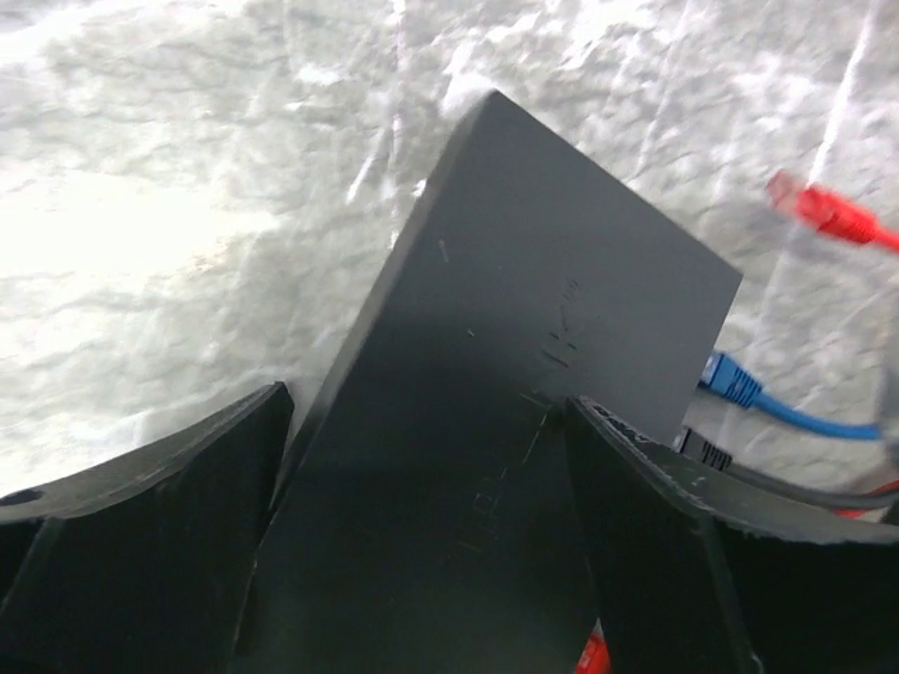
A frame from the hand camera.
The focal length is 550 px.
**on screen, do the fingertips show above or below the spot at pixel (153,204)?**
below

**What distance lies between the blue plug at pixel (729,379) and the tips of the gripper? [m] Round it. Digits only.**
0.12

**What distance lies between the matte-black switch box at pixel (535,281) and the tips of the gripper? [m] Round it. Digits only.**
0.05

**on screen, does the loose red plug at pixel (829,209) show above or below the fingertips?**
above

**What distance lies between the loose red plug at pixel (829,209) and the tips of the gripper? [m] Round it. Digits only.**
0.18

